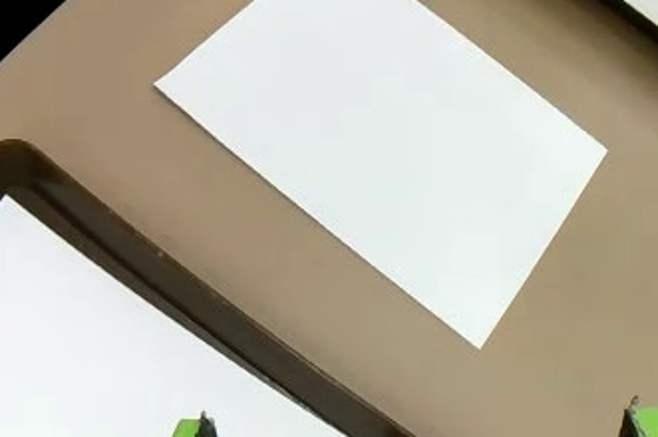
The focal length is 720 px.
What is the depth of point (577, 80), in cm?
60.1
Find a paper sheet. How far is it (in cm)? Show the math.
Location: (410, 144)
Edges: (242, 10), (543, 251)
Size in the image = √((543 − 242)² + (251 − 10)²) = 386 px
Real size ≈ 29.5 cm
Depth = focal length × real size / size in the image = 720 × 29.5 / 386 = 55.0 cm
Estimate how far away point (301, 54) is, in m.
0.533
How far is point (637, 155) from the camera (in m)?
0.589
